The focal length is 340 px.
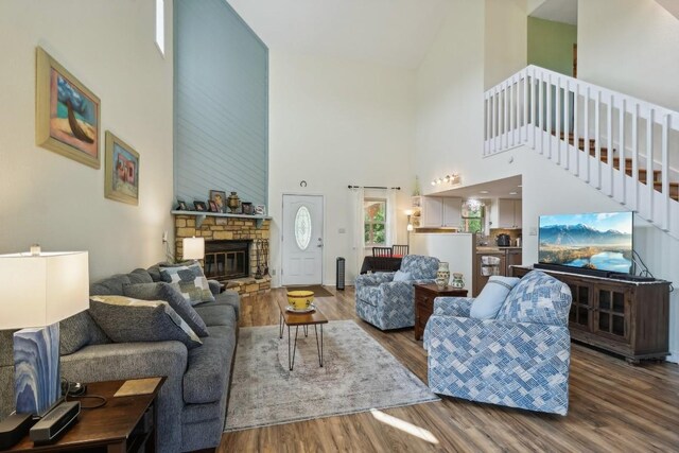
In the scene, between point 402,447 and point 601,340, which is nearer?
point 402,447

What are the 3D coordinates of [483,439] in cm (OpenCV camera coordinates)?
(86, 128, 205)

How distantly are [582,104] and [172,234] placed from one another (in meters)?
6.36

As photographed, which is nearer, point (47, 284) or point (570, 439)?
point (47, 284)

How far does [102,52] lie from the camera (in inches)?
107

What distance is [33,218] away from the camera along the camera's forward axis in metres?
1.90

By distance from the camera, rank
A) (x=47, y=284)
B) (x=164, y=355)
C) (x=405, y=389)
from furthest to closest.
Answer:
(x=405, y=389), (x=164, y=355), (x=47, y=284)

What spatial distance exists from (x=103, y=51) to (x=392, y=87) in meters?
6.64

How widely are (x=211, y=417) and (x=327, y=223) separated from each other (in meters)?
5.97

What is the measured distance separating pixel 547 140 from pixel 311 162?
459 centimetres

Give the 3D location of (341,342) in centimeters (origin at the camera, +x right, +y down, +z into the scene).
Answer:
(2, 126, 375)

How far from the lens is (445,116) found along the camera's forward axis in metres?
7.04

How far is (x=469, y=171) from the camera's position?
6191mm

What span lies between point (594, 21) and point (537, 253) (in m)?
3.36

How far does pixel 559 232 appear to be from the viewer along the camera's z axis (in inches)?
164

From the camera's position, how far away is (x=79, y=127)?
2.34 meters

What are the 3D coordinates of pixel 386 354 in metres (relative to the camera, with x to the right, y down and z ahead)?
(0.46, 1.26, 3.37)

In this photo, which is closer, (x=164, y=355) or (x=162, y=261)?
(x=164, y=355)

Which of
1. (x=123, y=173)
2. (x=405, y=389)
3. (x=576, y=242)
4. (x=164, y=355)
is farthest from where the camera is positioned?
(x=576, y=242)

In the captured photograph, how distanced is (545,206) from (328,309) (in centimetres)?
341

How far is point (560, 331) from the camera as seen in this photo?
7.37 feet

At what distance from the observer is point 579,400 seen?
2.51m

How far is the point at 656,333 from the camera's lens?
3.20 m
